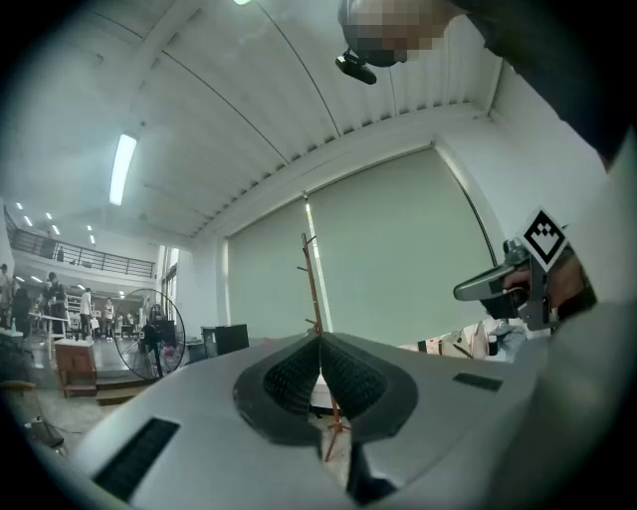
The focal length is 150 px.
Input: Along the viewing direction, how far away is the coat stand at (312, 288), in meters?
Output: About 1.11 meters.
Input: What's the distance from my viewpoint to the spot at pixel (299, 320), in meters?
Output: About 1.71 meters.
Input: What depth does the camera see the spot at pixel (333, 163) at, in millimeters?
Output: About 1692 millimeters.
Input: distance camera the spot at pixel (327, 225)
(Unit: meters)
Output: About 1.78 meters.
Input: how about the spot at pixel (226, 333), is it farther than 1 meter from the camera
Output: Yes.
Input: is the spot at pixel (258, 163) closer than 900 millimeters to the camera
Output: No.
